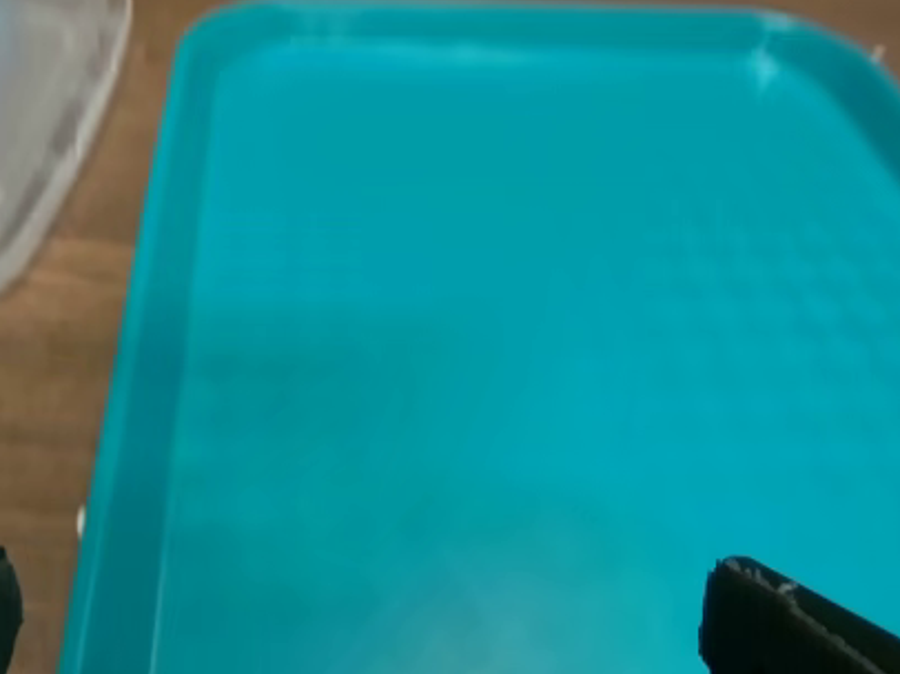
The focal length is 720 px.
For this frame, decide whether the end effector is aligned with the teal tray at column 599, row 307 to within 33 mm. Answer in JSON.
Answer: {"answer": false}
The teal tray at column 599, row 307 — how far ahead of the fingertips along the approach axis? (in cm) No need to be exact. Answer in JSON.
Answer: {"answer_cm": 14}
